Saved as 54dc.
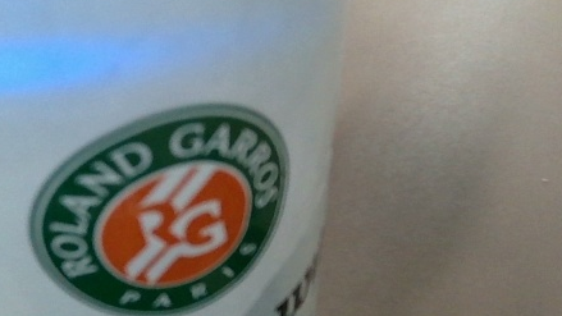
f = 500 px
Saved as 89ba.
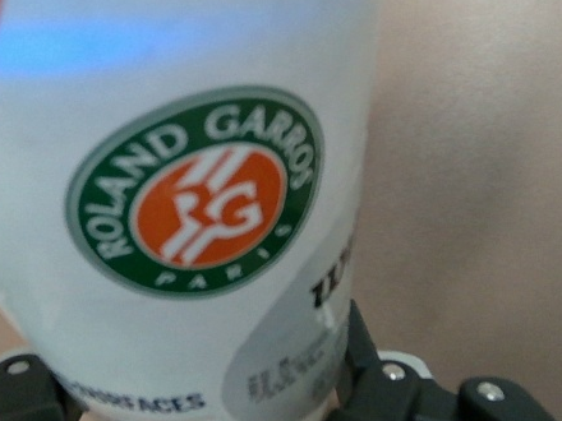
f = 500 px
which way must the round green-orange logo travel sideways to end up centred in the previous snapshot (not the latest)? Right.
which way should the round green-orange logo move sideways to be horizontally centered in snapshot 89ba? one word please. Right.
